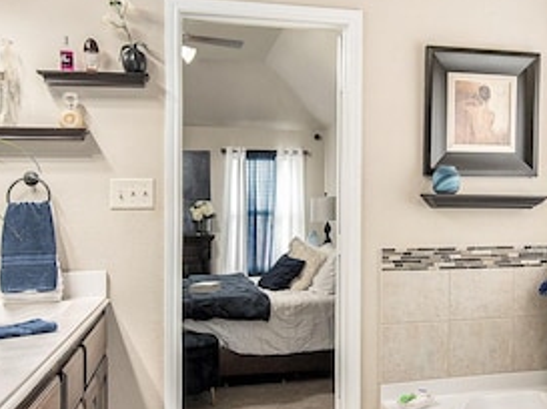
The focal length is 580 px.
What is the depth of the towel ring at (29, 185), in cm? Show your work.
Edges: (6, 193), (52, 193)
Physical span: about 17.7 cm
Span in pixels = 52 - 6 = 46 px
Depth = focal length * physical span / span in pixels = 580 * 17.7 / 46 = 223.2 cm
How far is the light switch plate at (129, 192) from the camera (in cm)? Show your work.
Edges: (108, 194), (154, 194)
Physical span: about 18.4 cm
Span in pixels = 154 - 108 = 46 px
Depth = focal length * physical span / span in pixels = 580 * 18.4 / 46 = 232.0 cm
